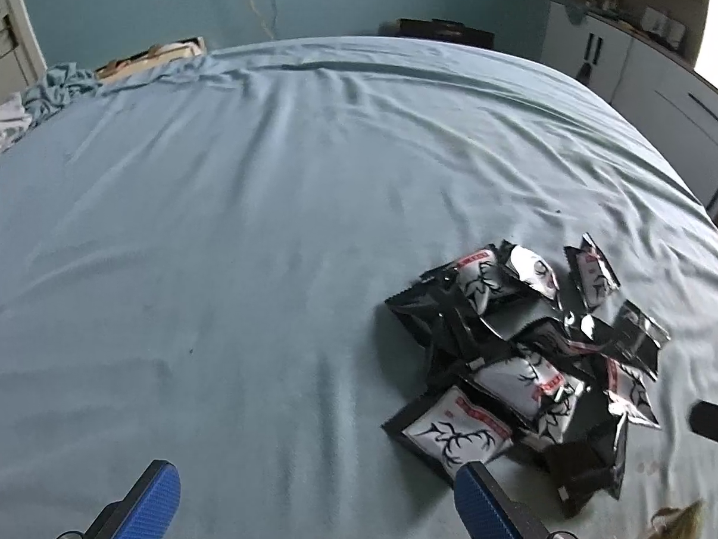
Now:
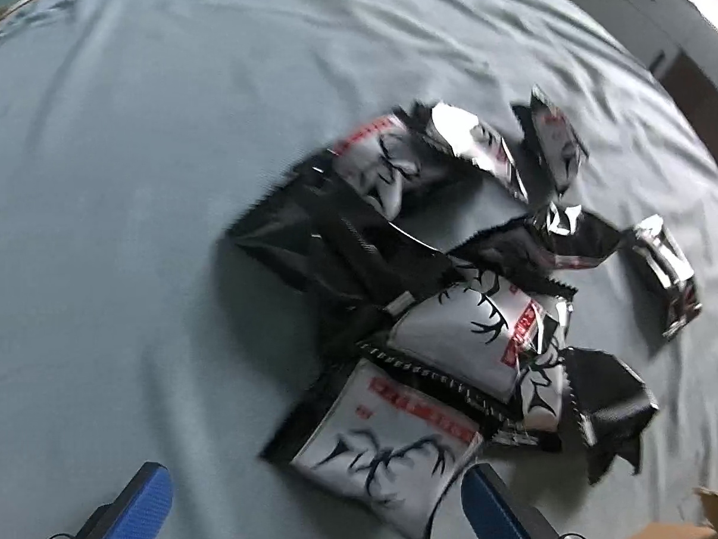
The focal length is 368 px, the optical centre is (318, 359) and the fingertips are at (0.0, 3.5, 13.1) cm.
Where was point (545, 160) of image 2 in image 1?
[582, 287]
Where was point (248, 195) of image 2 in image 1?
[396, 284]
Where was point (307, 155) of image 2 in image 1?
[435, 267]
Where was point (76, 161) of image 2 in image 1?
[274, 225]
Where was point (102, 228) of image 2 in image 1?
[297, 277]
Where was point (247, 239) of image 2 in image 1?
[399, 308]
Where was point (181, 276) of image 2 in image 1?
[351, 322]
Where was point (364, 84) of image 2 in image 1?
[473, 222]
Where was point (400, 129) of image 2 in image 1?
[492, 259]
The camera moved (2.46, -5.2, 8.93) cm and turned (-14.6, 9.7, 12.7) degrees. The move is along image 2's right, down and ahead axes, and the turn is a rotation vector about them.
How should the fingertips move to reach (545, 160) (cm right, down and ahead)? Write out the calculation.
Match in image 1: (582, 287)
Lens distortion: too large to triangulate
Depth by eye ≈ 14.8 cm
Right of the camera ≈ 12.2 cm
Down from the camera ≈ -10.7 cm
From the fingertips = (right, down, depth) − fingertips = (12.2, -10.7, 14.8) − (0.0, 3.5, 13.1) = (12.2, -14.2, 1.7) cm
Between the fingers? no
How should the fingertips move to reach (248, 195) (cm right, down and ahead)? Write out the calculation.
Match in image 1: (396, 284)
Lens distortion: too large to triangulate
Depth by eye ≈ 14.8 cm
Right of the camera ≈ -3.1 cm
Down from the camera ≈ -7.2 cm
From the fingertips = (right, down, depth) − fingertips = (-3.1, -7.2, 14.8) − (0.0, 3.5, 13.1) = (-3.1, -10.7, 1.7) cm
Between the fingers? no
